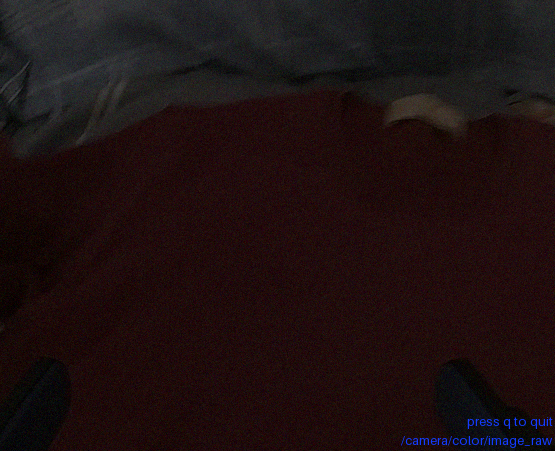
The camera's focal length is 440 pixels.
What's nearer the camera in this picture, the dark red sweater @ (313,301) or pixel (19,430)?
Pixel (19,430), by the look of it.
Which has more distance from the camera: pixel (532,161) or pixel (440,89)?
Pixel (440,89) lies farther out.
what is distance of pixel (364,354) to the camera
It's about 16 cm away.
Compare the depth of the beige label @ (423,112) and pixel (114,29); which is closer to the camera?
The beige label @ (423,112), by the look of it.
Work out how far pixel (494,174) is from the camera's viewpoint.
20 cm.
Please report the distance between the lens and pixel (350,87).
I'd say 30 cm.
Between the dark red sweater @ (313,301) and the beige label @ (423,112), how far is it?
~13 cm
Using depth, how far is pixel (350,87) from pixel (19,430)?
It comes to 29 cm.
